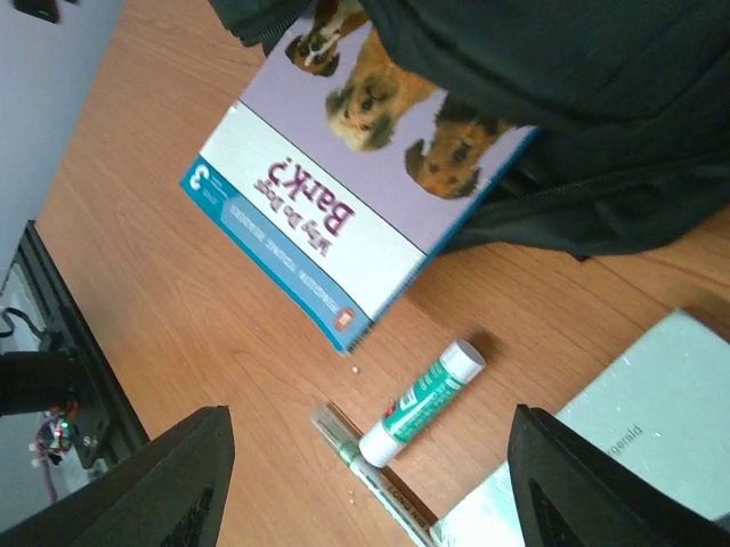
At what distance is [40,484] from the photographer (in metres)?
0.507

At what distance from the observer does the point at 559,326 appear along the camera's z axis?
8.30 inches

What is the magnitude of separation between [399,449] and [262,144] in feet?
0.599

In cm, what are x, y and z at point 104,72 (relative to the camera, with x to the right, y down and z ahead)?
(-33.4, -25.6, 56.4)

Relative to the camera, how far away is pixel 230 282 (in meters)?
0.357

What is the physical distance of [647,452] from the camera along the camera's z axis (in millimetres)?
168

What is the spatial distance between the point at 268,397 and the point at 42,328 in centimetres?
41.9

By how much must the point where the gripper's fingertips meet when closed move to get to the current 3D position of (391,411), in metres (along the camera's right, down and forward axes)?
(0.013, 0.040, 0.141)

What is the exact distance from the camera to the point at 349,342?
215 millimetres

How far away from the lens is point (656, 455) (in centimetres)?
16.6

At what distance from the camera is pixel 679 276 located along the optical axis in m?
0.186

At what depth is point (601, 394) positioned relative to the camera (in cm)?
18.0

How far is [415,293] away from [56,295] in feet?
1.707

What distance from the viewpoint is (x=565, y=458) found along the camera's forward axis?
2.72 inches

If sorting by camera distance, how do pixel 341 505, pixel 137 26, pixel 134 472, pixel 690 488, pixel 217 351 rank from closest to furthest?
1. pixel 134 472
2. pixel 690 488
3. pixel 341 505
4. pixel 217 351
5. pixel 137 26

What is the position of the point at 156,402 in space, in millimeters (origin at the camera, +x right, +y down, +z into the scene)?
(-185, 115, 392)

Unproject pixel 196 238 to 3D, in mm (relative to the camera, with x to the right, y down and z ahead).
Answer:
(-149, -30, 393)

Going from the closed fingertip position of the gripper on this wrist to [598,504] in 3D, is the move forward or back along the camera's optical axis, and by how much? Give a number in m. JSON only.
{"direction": "back", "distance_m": 0.036}

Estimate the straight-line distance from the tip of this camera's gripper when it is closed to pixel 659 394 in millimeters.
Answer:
133

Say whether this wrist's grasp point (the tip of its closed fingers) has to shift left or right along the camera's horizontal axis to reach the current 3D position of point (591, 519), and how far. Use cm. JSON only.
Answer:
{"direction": "right", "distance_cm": 3.1}

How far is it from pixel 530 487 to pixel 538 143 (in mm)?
161

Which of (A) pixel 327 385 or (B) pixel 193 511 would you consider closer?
(B) pixel 193 511

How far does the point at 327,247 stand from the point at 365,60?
3.82 inches

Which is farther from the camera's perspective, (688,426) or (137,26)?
(137,26)

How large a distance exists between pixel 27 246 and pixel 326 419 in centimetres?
60.2

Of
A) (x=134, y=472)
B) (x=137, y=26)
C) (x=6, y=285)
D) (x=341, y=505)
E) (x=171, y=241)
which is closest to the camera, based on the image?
(x=134, y=472)

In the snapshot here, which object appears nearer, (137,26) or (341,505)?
(341,505)
